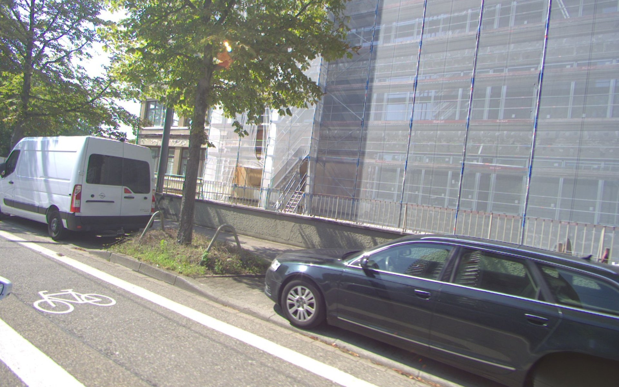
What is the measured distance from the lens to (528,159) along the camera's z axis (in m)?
14.6

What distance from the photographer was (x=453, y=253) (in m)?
3.48

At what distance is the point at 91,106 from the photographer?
41.4 feet

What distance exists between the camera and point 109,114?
1257cm

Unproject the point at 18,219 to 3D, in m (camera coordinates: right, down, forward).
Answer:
(-9.10, 0.51, 9.90)

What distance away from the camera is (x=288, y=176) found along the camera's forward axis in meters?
21.4

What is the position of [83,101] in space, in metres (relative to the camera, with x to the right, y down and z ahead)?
(-8.58, -3.65, 12.00)

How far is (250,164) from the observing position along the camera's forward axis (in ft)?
76.5

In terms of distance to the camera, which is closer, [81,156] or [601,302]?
[601,302]

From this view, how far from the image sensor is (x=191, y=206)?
6.79 m

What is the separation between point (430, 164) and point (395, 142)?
3.16 m

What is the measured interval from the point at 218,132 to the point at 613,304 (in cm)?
2260

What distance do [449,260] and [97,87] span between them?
591 inches

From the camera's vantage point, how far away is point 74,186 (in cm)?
717

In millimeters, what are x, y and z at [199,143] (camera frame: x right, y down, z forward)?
(-2377, -1198, 6807)

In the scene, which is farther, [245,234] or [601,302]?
[245,234]

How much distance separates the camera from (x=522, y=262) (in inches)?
125

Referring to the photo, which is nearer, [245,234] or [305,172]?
[245,234]

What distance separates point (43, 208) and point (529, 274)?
981cm

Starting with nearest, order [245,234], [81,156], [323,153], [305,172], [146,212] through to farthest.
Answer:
[81,156]
[146,212]
[245,234]
[323,153]
[305,172]

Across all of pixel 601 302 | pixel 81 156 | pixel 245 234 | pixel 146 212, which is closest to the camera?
pixel 601 302

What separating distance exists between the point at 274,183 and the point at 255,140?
350 centimetres

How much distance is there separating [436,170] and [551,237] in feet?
18.4
